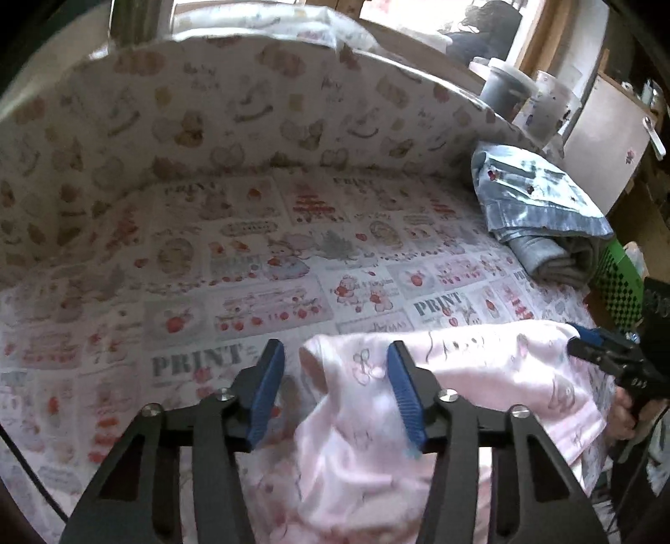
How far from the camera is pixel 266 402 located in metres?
0.080

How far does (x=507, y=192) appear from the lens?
0.897 feet

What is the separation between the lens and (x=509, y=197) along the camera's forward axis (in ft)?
0.897

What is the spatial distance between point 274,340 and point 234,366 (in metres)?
0.031

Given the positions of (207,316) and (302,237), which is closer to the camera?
(207,316)

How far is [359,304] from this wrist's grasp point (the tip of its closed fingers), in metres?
0.046

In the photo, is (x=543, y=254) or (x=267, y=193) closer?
(x=267, y=193)

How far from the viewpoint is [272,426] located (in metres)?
0.108

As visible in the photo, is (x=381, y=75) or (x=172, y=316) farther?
(x=381, y=75)

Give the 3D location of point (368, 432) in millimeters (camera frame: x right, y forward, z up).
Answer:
(16, 105, -72)

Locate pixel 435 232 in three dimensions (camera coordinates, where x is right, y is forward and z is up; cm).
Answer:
(10.6, 25.2, 4.9)

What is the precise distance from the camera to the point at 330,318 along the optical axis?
0.512ft

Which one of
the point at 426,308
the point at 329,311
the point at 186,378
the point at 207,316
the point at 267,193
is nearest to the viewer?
the point at 186,378

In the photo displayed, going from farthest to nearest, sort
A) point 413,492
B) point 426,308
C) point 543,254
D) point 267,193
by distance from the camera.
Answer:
point 543,254 > point 267,193 > point 426,308 > point 413,492

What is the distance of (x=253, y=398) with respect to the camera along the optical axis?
0.073 m

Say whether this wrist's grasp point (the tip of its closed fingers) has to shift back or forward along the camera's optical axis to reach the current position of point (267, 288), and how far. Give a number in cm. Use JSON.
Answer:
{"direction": "forward", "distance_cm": 2.7}

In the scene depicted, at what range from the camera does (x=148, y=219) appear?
166 millimetres

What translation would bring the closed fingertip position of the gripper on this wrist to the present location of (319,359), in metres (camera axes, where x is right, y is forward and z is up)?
(-0.006, -0.019, -0.001)

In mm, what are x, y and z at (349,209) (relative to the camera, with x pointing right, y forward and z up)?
(15, 236, 66)

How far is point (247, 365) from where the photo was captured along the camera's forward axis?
124 millimetres

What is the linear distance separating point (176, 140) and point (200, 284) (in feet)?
0.484

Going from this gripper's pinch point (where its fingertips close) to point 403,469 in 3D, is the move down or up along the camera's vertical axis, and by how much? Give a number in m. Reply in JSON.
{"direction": "down", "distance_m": 0.055}

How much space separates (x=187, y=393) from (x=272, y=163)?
228 mm

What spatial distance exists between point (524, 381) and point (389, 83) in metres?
0.290

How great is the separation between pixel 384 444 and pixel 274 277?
11.9cm

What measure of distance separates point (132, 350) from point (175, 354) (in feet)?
0.095

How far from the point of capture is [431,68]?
31.2cm
